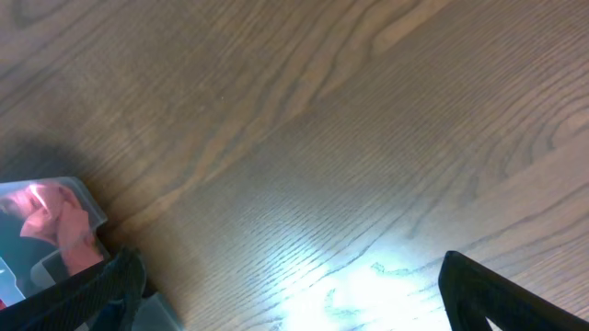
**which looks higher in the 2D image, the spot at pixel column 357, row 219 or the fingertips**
the spot at pixel column 357, row 219

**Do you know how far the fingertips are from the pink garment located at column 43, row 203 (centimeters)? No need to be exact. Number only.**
31

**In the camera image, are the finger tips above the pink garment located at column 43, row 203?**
no

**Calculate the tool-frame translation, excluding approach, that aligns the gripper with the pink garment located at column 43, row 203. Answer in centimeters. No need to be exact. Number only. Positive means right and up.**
[-24, -8]

